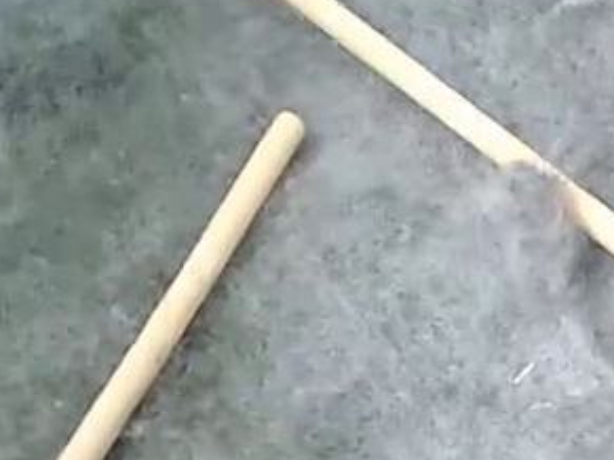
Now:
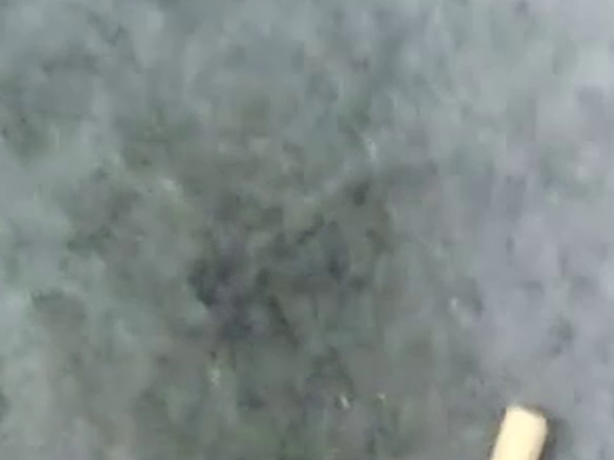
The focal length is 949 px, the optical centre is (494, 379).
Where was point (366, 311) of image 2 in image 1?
[116, 94]
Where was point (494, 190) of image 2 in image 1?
[222, 24]
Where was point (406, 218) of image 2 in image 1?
[155, 36]
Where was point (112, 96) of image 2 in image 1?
out of view
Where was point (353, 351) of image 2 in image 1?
[102, 120]
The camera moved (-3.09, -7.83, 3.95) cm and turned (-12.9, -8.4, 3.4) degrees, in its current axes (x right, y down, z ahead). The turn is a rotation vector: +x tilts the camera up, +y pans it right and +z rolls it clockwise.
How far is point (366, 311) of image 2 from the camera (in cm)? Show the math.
Match in image 1: (116, 94)
Lens distortion: small
With the camera's turn undone = (116, 94) rotated by (12.9, 8.4, -3.4) degrees = (219, -118)
Disparity in y = -118 − 311 = -429 px
Pixels from centre = -118 − 379 = -497 px
Depth = (focal length × move down − pixels from centre × move ahead) ÷ disparity = (949 × (-7.83) − (-497) × 3.95) ÷ (-429) = (-7430.67 − (-1963.15)) ÷ (-429) = -5467.52 ÷ (-429) = 12.7 cm
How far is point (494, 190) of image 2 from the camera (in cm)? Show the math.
Match in image 1: (222, 24)
Lens distortion: small
With the camera's turn undone = (222, 24) rotated by (12.9, 8.4, -3.4) degrees = (317, -214)
Disparity in y = -214 − 190 = -404 px
Pixels from centre = -214 − 379 = -593 px
Depth = (focal length × move down − pixels from centre × move ahead) ÷ disparity = (949 × (-7.83) − (-593) × 3.95) ÷ (-404) = (-7430.67 − (-2342.35)) ÷ (-404) = -5088.32 ÷ (-404) = 12.6 cm
